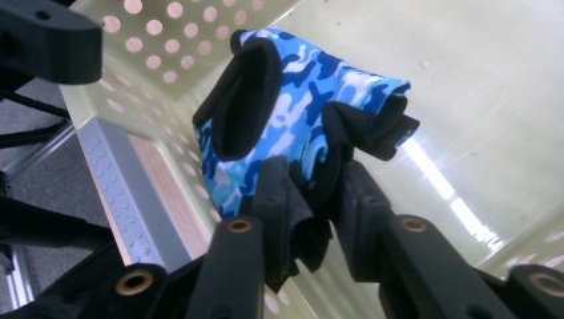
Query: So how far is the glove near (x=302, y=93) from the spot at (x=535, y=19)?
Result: The distance separating the glove near (x=302, y=93) and the spot at (x=535, y=19) is roughly 6.0 inches.
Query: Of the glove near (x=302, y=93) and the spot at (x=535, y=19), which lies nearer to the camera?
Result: Between the glove near (x=302, y=93) and the spot at (x=535, y=19), the lens is nearest to the glove near (x=302, y=93).
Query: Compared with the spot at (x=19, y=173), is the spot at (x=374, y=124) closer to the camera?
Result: Yes.
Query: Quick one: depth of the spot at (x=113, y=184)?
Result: The estimated depth of the spot at (x=113, y=184) from the camera is 4.0 inches.
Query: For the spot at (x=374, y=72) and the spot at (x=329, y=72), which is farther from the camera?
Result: Between the spot at (x=374, y=72) and the spot at (x=329, y=72), the object deeper in the scene is the spot at (x=374, y=72).
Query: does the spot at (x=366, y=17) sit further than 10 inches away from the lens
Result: No.
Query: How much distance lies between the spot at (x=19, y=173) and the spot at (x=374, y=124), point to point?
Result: The actual distance between the spot at (x=19, y=173) and the spot at (x=374, y=124) is close to 59.4 inches.
